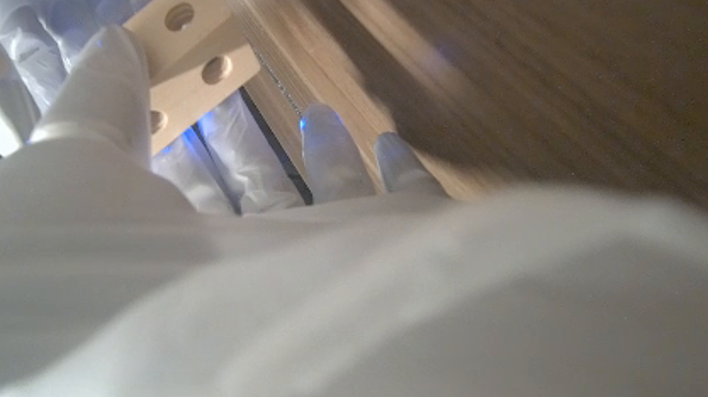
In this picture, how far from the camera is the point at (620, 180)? 112 millimeters
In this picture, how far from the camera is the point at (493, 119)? 139 millimeters
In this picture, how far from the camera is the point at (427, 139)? 185 millimeters
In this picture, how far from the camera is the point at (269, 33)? 325 millimeters
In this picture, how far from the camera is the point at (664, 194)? 104 millimeters
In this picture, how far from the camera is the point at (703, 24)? 79 millimeters
